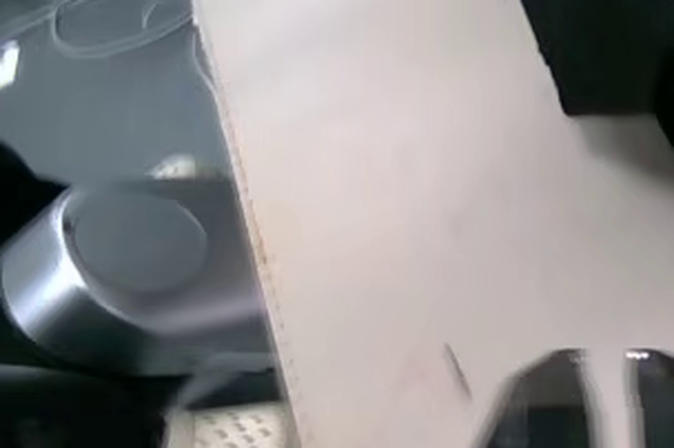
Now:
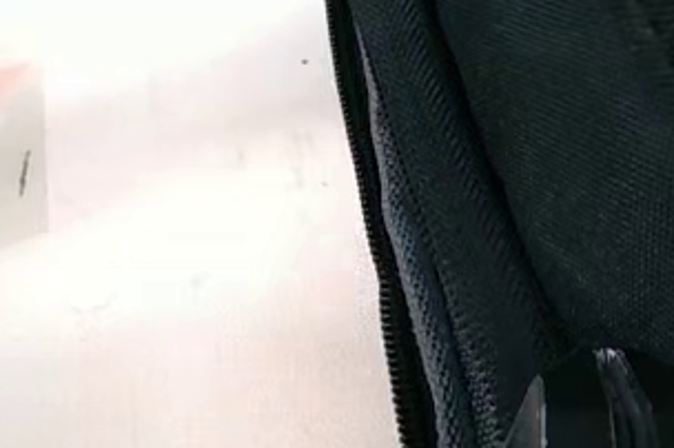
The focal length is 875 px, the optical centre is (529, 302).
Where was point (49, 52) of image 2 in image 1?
out of view
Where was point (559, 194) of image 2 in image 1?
out of view
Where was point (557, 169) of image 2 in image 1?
out of view
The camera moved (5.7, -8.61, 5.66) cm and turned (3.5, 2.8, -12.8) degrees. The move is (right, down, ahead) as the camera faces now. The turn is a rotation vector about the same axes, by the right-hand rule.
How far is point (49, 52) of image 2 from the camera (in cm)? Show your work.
In image 1: out of view, so can't triangulate
Depth ≈ 21.9 cm
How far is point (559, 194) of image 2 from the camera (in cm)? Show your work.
In image 1: out of view, so can't triangulate
Depth ≈ 10.9 cm
